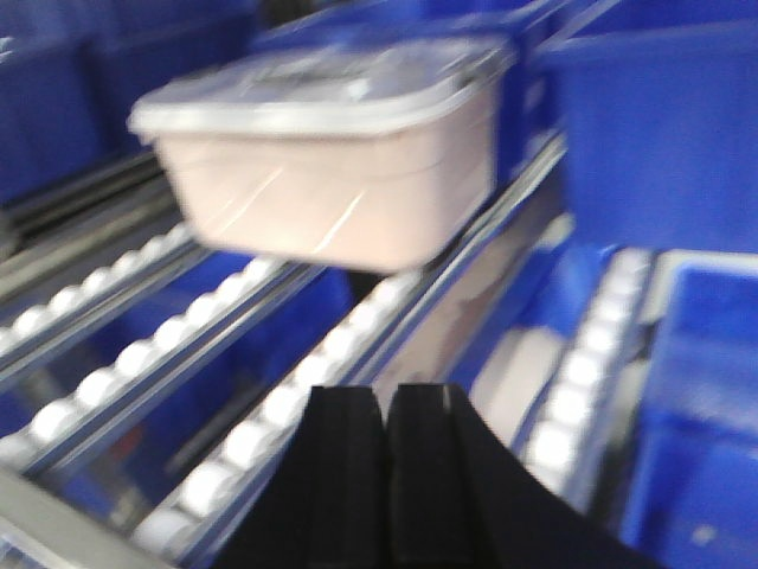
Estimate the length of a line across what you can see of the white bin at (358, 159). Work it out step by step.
Actual span: about 30.7 cm
Edges: (168, 173), (493, 150)
Span in pixels = sqrt((493 - 168)^2 + (173 - 150)^2) = 326 px
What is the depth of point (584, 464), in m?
0.34
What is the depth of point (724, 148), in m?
0.42
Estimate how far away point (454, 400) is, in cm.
11.1
